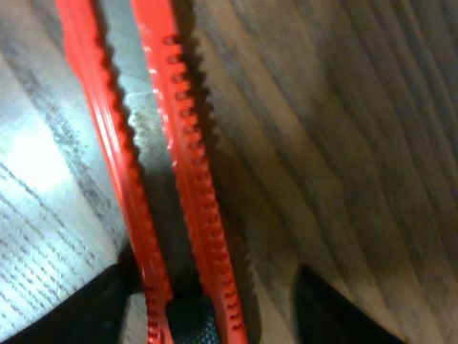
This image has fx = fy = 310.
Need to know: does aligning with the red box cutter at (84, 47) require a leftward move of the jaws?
yes
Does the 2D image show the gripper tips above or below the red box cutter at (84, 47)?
below
